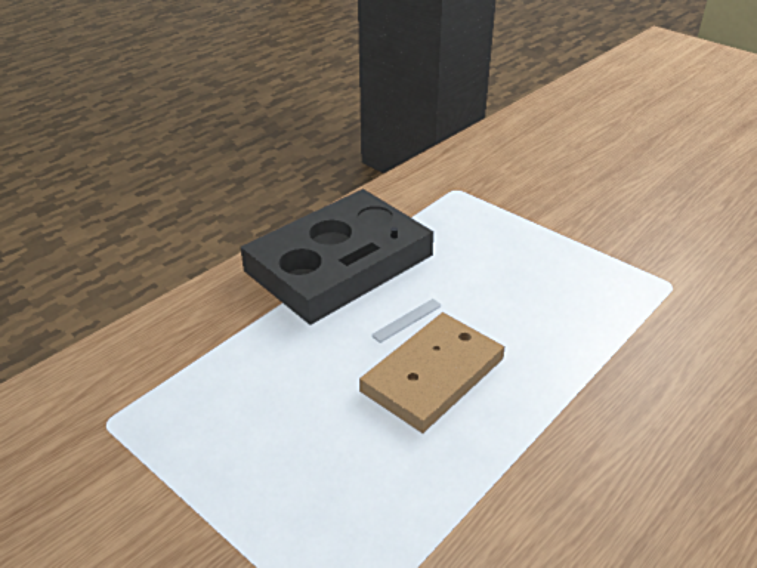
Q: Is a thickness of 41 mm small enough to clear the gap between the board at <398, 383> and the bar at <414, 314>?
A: Nope.
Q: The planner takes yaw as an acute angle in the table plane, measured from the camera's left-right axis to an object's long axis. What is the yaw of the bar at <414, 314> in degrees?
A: 41°.
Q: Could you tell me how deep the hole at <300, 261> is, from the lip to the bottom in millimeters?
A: 30 mm.
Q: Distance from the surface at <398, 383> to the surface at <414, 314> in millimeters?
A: 123 mm.
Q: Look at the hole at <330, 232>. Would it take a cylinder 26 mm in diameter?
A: Yep.
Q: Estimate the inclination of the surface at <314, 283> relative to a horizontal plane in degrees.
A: 0°.
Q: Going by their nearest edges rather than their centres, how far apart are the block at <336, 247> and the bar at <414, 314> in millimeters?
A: 59 mm.
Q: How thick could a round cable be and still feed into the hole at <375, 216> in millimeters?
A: 44 mm.
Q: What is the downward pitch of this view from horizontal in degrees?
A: 39°.
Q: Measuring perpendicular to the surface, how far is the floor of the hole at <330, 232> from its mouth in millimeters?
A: 19 mm.
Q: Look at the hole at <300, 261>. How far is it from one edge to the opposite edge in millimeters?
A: 49 mm.
